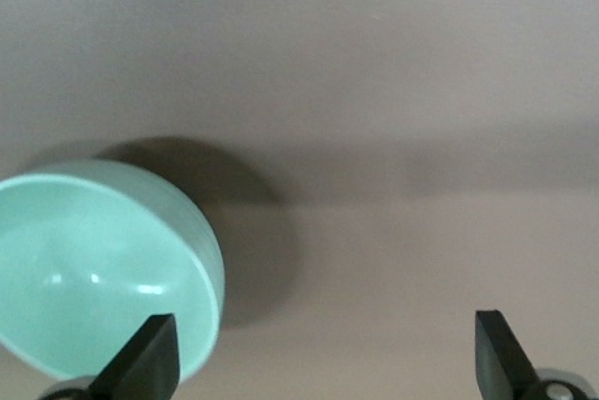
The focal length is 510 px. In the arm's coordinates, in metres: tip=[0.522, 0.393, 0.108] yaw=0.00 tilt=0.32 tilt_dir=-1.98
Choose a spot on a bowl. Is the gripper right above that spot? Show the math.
Bowl: at (73, 250)
Spot straight below the gripper: (367, 163)
Error right in the picture ≈ -0.168 m
Error up in the picture ≈ -0.054 m
Picture right, in the arm's axes = (cos(yaw), sin(yaw)) = (cos(0.00), sin(0.00)) = (1.000, 0.000)
Picture up, in the arm's axes = (-sin(yaw), cos(yaw)) = (0.000, 1.000)
Move = error right * picture right + error up * picture up = -0.168 * (1.000, 0.000) + (-0.054) * (0.000, 1.000) = (-0.168, -0.054) m
Target = tip + move = (0.522, 0.393) + (-0.168, -0.054) = (0.354, 0.339) m
Length of the move = sqrt((-0.168)^2 + (-0.054)^2) = 0.176 m
Lined up (within 0.02 m)? 0.176 >= 0.02, so no
